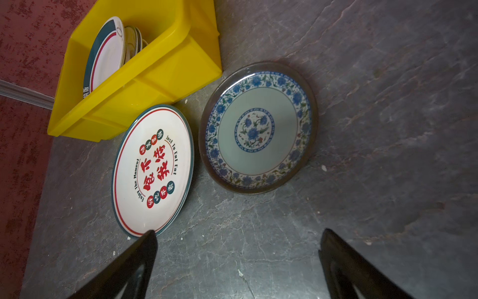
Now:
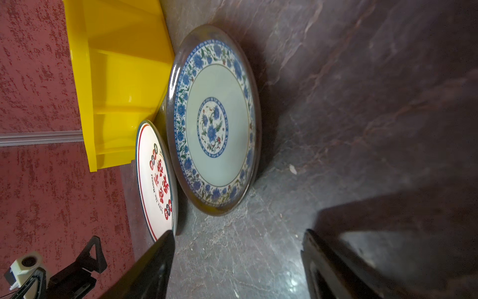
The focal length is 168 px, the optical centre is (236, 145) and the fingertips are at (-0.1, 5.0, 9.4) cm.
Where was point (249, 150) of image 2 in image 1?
[293, 150]
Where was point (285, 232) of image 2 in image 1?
[309, 210]
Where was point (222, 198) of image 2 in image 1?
[257, 183]
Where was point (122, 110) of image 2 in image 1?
[153, 86]
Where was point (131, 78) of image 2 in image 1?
[187, 66]
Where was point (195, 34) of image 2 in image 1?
[268, 65]
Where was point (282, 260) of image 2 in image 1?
[302, 232]
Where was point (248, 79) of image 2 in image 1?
[309, 106]
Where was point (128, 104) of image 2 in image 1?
[159, 84]
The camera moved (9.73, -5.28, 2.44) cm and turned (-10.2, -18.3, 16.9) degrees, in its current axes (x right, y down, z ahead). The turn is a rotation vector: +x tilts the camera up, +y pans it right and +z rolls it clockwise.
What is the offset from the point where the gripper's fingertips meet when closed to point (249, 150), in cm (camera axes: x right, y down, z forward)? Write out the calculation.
Match in image 1: (293, 150)
Lens distortion: small
Corrected for the turn = (293, 150) rotated by (10.2, 18.3, -16.9) degrees = (358, 89)
Shift in x = 358 - 249 = 109 px
Pixels from centre = 358 - 236 = 122 px
Depth = (focal length * move right - pixels from centre * move ahead) / shift = (168 * 9.73 - 122 * 2.44) / 109 = (1634.64 - 297.68) / 109 = 1336.96 / 109 = 12.3 cm
Right of the camera = (x - centre x) * depth / focal length = (249 - 236) * 12.3 / 168 = 1.0 cm
Down from the camera = (y - centre y) * depth / focal length = (150 - 145) * 12.3 / 168 = 0.4 cm
Offset = (right, down, depth) - fingertips = (1.0, 0.4, 12.3) - (-0.1, 5.0, 9.4) = (1.1, -4.6, 2.9) cm
Between the fingers? no
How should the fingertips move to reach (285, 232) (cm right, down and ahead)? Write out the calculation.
Match in image 1: (309, 210)
Lens distortion: small
Corrected for the turn = (309, 210) rotated by (10.2, 18.3, -16.9) degrees = (396, 152)
Shift in x = 396 - 285 = 111 px
Pixels from centre = 396 - 236 = 160 px
Depth = (focal length * move right - pixels from centre * move ahead) / shift = (168 * 9.73 - 160 * 2.44) / 111 = (1634.64 - 390.4) / 111 = 1244.24 / 111 = 11.2 cm
Right of the camera: about 3.3 cm
Down from the camera: about 5.4 cm
Offset = (right, down, depth) - fingertips = (3.3, 5.4, 11.2) - (-0.1, 5.0, 9.4) = (3.4, 0.4, 1.8) cm
Between the fingers? maybe
